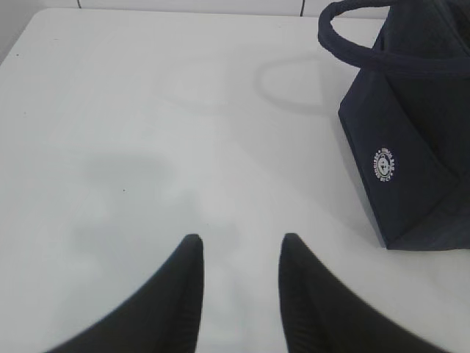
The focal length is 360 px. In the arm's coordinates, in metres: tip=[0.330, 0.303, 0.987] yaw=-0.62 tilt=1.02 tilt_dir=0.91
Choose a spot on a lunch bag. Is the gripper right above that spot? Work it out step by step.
Lunch bag: pixel (411, 132)
Going straight down, the gripper lands at: (222, 351)
Offset right in the picture ~ 0.119 m
Offset up in the picture ~ 0.117 m
Picture right, in the arm's axes = (cos(yaw), sin(yaw)) = (cos(-0.62), sin(-0.62)) = (0.814, -0.581)
Picture up, in the arm's axes = (-sin(yaw), cos(yaw)) = (0.581, 0.814)
Move = offset right * picture right + offset up * picture up = 0.119 * (0.814, -0.581) + 0.117 * (0.581, 0.814) = (0.165, 0.026) m
Goal = tip + move = (0.330, 0.303) + (0.165, 0.026) = (0.495, 0.329) m
Distance to move = sqrt(0.165**2 + 0.026**2) = 0.167 m
Lined up (within 0.02 m)? 0.167 >= 0.02, so no
